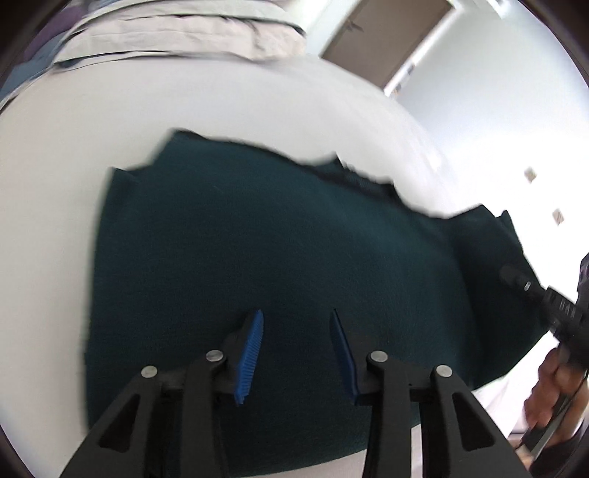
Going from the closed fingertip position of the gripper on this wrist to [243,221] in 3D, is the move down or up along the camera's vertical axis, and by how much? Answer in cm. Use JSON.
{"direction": "up", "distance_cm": 5.5}

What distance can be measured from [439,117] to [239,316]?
2458mm

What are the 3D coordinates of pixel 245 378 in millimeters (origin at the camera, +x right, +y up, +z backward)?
(-18, -46, -73)

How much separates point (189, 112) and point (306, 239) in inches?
8.62

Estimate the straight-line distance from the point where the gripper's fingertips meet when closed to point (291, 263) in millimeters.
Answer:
31

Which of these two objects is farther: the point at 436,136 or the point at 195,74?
the point at 436,136

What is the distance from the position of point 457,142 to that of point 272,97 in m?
1.928

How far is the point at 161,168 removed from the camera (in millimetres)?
147

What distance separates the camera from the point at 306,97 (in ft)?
1.241

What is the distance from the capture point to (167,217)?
5.04 inches

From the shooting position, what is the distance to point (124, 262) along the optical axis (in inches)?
4.22

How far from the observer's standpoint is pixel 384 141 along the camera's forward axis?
424 millimetres

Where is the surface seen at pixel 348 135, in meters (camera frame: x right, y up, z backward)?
(0.093, 0.203, -0.347)

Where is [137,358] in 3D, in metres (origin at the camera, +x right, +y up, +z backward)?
(-0.083, -0.056, -0.088)

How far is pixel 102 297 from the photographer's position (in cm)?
9.3

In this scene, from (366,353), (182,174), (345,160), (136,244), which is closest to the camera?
(366,353)

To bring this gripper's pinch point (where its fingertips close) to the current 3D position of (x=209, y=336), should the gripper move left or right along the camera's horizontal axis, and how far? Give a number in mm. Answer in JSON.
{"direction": "left", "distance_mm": 44}

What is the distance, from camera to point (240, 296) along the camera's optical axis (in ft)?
0.403

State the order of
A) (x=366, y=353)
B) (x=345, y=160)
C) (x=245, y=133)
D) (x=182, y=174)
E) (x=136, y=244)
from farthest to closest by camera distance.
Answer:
(x=345, y=160) > (x=245, y=133) > (x=182, y=174) > (x=136, y=244) > (x=366, y=353)

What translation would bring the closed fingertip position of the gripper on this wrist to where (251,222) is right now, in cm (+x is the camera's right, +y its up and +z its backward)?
(-2.8, 5.4, -1.5)

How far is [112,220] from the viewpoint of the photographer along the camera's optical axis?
116mm

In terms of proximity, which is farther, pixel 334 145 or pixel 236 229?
pixel 334 145

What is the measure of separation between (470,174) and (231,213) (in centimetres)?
190.9

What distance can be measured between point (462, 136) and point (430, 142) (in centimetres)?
117.0

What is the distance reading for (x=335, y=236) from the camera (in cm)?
16.8

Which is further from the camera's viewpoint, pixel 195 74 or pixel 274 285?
pixel 195 74

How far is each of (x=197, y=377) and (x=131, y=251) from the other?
0.093 m
